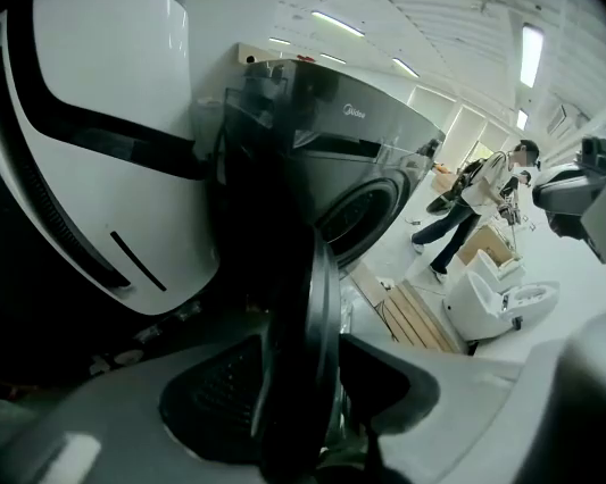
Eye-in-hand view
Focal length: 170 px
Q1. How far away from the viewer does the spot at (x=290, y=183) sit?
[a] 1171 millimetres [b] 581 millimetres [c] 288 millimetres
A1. [c]

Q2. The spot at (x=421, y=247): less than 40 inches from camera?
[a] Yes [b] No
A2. [b]

